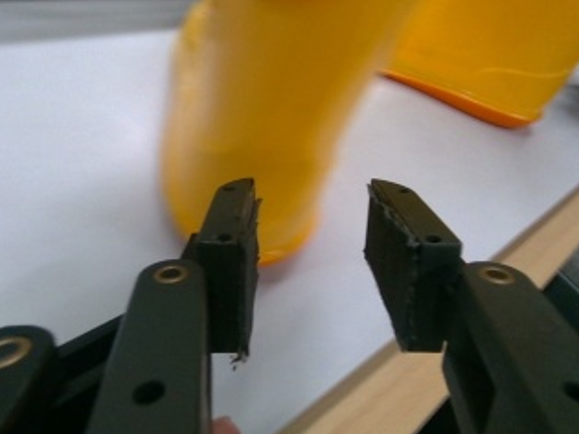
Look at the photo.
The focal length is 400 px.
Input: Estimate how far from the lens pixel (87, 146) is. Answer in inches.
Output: Approximately 7.1 in
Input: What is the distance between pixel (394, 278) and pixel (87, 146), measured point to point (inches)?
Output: Approximately 6.0 in
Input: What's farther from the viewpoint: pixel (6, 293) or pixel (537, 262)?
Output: Pixel (537, 262)
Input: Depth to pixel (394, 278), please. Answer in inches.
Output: Approximately 3.6 in
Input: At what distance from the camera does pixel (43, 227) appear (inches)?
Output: Approximately 6.0 in
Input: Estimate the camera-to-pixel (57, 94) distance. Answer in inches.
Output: Approximately 7.6 in
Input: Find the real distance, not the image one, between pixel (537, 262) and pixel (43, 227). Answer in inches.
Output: Approximately 10.1 in
